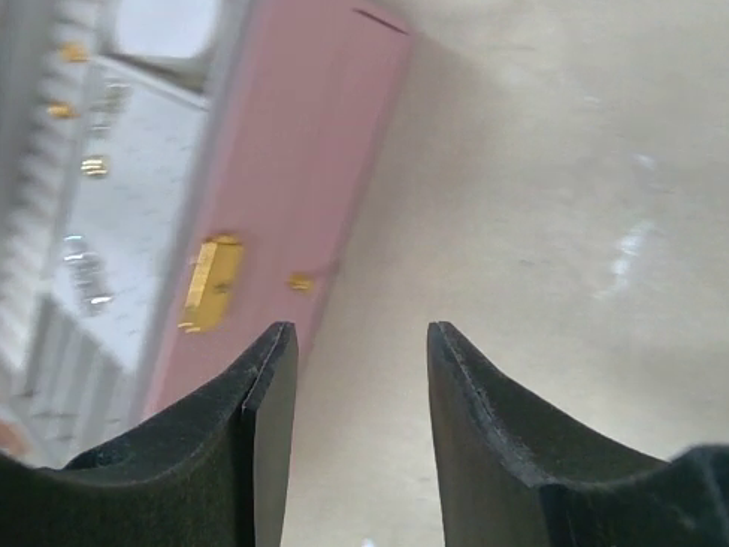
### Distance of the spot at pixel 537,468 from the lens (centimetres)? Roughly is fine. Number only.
7

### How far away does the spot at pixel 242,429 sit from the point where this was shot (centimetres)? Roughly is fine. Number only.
9

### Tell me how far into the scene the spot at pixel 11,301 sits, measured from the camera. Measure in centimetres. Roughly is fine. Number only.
34

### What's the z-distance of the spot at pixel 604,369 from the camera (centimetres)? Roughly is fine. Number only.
22

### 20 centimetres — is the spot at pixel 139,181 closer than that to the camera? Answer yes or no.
No.

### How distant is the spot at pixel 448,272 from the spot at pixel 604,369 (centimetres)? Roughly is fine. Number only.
7

